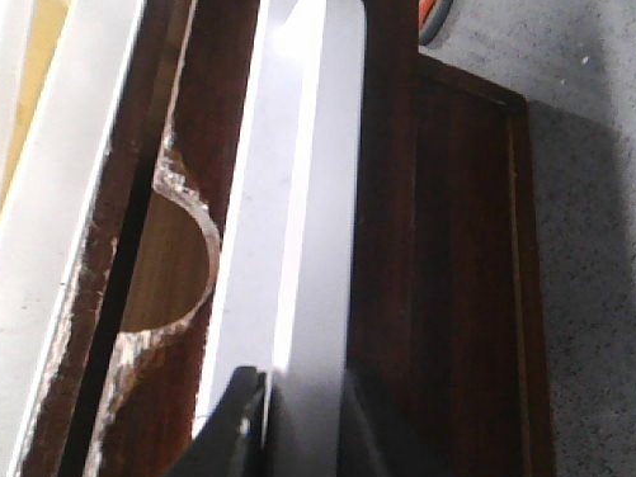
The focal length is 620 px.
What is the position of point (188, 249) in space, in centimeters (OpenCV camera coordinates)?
(-2.9, 0.2, 13.7)

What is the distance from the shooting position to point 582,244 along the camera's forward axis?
0.943 feet

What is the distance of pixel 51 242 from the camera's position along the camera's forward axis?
22.4 centimetres

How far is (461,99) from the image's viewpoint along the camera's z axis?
12.16 inches

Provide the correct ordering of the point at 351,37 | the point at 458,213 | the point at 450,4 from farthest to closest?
the point at 450,4 → the point at 458,213 → the point at 351,37

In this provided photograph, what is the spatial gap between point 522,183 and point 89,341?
211 mm

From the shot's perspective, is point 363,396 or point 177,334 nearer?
point 363,396

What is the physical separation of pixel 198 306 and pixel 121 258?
10.4 centimetres

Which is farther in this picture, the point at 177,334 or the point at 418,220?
the point at 418,220

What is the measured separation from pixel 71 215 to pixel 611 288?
0.219 m

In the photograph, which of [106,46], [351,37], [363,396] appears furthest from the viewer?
[106,46]

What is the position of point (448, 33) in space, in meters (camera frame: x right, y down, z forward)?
(0.097, -0.152, 0.467)

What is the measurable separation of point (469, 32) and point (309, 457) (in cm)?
39.9

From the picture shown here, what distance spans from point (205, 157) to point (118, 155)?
4.54 inches

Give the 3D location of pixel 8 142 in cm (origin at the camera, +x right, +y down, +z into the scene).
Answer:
(-11.6, -3.6, 23.5)

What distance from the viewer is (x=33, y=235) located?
22.3 centimetres

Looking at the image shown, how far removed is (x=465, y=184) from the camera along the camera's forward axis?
291 millimetres

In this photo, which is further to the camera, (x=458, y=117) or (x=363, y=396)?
(x=458, y=117)

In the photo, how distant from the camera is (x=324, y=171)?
0.382 ft

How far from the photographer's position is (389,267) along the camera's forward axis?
5.42 inches

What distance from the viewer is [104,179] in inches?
9.33

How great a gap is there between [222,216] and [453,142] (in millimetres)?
184

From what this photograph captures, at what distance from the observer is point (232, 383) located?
0.329 feet
